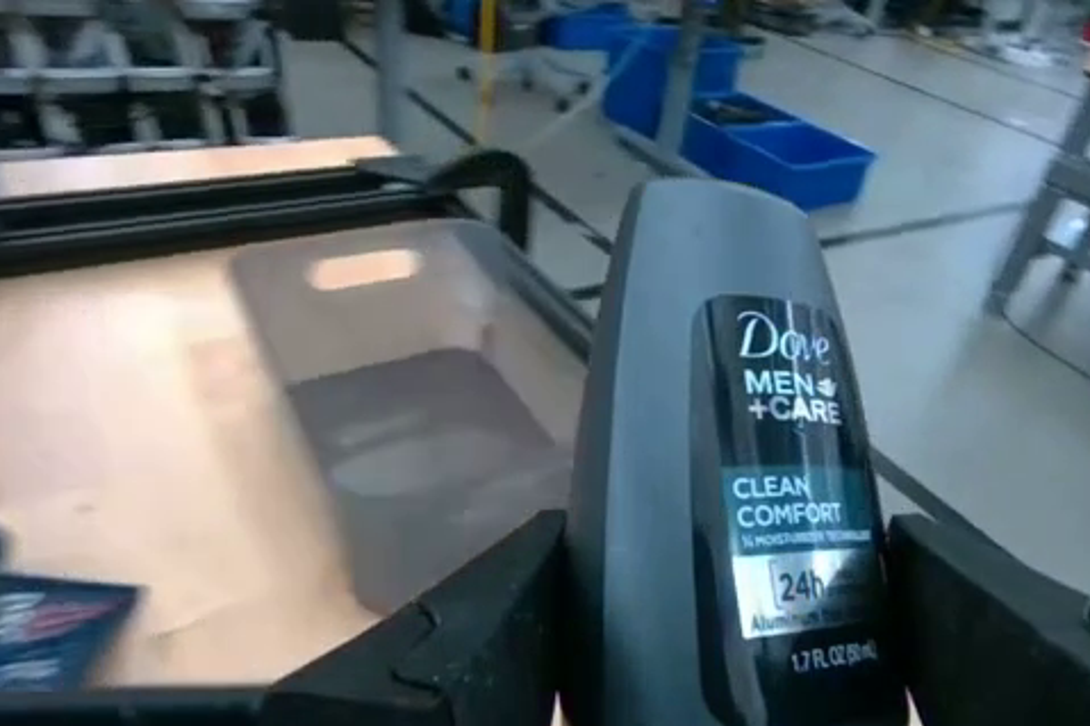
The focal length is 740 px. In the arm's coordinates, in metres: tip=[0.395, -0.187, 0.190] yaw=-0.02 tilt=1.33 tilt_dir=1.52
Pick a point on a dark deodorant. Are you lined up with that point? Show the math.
Dark deodorant: pixel (727, 456)
Where the gripper would land if lowered straight down: (721, 539)
Gap right in the image: about -0.005 m
Gap up in the image: about -0.012 m (as if seen from straight overhead; perspective puts the point's pixel above the landing spot)
Image right, in the arm's axes = (cos(yaw), sin(yaw)) = (cos(-0.02), sin(-0.02)) = (1.000, -0.020)
Image up, in the arm's axes = (-sin(yaw), cos(yaw)) = (0.020, 1.000)
Move = gap right * image right + gap up * image up = -0.005 * (1.000, -0.020) + (-0.012) * (0.020, 1.000) = (-0.005, -0.012) m
Target = tip + move = (0.395, -0.187) + (-0.005, -0.012) = (0.390, -0.199) m
Length of the move = sqrt((-0.005)^2 + (-0.012)^2) = 0.013 m
Lined up (within 0.02 m)? 0.013 < 0.02, so yes
